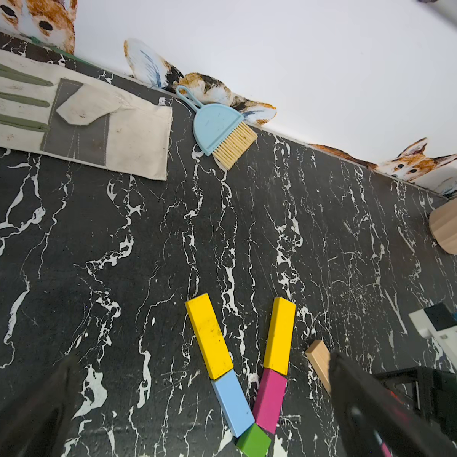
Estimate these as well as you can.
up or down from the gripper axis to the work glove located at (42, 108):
up
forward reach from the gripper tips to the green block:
3.5 inches
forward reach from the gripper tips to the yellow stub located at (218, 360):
5.5 inches
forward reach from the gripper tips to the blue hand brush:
15.5 inches
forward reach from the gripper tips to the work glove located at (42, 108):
11.8 inches
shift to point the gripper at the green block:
right by 2.1 inches / down by 9.9 inches
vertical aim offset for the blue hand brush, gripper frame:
up by 0.5 inches
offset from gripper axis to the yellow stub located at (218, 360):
right by 0.6 inches / down by 7.4 inches
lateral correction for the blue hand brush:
right by 1.3 inches
